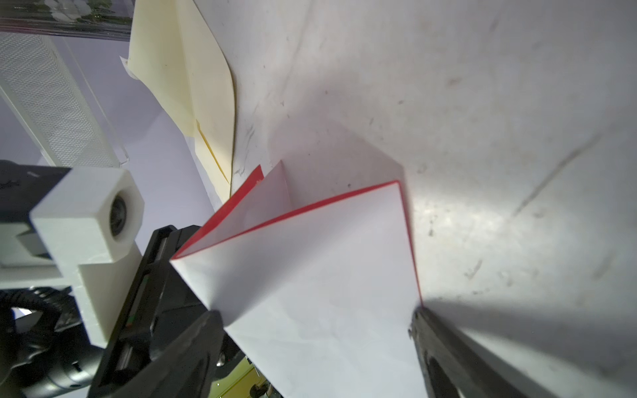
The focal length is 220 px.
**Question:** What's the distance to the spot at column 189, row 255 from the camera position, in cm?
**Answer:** It's 8.6 cm away.

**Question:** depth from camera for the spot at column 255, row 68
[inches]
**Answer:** Approximately 5.1 in.

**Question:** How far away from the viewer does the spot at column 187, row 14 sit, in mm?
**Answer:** Around 185 mm.

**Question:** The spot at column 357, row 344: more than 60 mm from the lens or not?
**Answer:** yes

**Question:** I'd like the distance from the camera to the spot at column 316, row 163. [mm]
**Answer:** The camera is 117 mm from the spot at column 316, row 163.

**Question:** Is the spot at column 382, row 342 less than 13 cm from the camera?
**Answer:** yes

